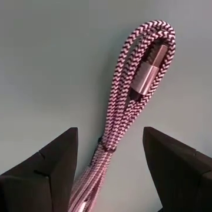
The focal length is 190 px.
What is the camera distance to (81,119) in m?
0.151

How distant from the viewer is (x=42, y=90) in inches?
5.36

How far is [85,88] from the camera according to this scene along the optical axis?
13.9cm

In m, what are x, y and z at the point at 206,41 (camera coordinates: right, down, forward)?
(0.068, -0.044, 0.133)

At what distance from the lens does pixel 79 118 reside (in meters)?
0.150

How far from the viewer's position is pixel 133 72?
12.5cm

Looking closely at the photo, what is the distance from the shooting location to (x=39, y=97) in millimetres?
138

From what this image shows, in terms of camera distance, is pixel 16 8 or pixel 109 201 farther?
pixel 109 201

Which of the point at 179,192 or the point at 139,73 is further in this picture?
the point at 139,73

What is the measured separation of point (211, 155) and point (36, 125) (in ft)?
0.524

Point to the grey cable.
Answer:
[136,82]

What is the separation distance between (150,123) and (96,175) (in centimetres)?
6.3

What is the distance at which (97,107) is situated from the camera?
14.7 cm

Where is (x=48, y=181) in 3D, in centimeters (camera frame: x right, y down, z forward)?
(-1.7, 2.3, 5.7)

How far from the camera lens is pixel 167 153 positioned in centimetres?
8.0

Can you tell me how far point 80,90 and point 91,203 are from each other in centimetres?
10.9

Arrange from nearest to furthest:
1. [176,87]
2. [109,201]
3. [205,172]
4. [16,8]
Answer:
[205,172] < [16,8] < [176,87] < [109,201]
